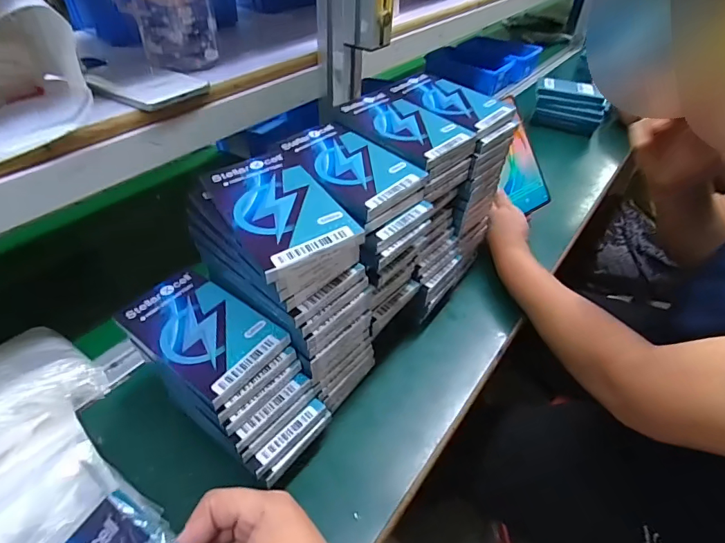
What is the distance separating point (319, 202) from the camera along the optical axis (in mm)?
336

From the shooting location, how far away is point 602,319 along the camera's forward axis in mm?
447

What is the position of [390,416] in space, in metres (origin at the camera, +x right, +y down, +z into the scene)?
(0.028, 0.143, 0.437)

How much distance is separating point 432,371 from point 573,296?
174mm

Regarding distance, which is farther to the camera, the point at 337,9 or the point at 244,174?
the point at 337,9

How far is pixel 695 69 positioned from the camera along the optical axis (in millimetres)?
937

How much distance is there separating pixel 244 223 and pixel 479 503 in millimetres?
600

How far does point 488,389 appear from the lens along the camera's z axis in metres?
0.71

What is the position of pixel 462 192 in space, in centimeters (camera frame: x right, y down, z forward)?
(10.9, -8.6, 48.0)

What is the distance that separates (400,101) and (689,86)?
2.862ft

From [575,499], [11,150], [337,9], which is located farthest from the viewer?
[575,499]

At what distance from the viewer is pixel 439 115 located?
46.3 cm

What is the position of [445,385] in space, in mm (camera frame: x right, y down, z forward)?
(87, 119, 460)

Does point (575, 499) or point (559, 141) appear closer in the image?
point (575, 499)

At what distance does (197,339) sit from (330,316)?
0.11 m

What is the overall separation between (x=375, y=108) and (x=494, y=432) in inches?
20.40

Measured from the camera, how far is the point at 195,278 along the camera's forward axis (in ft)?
1.32

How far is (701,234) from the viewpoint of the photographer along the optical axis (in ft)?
1.68

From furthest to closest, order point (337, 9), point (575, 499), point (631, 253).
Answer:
point (631, 253)
point (575, 499)
point (337, 9)

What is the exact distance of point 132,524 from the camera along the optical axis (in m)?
0.24

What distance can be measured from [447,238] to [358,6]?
0.886 ft

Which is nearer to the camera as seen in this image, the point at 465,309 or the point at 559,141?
the point at 465,309

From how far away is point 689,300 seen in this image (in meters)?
0.44
